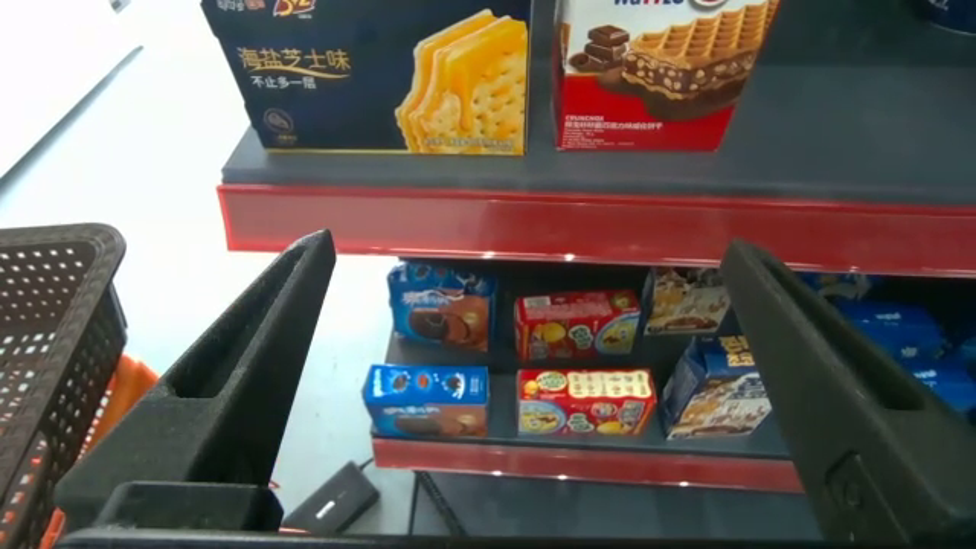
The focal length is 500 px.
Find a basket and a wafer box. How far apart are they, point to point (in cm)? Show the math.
Basket: at (49, 432), depth ≈ 27.0 cm
Wafer box: at (656, 55), depth ≈ 24.2 cm
Difference in the image plane ≈ 37.4 cm
Depth difference = 27.0 − 24.2 = 2.8 cm
Total distance = √(difference in the image plane² + depth difference²) = √(37.4² + 2.8²) = 37.5 cm
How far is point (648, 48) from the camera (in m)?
0.24
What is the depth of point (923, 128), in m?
0.29
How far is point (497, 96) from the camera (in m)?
0.25
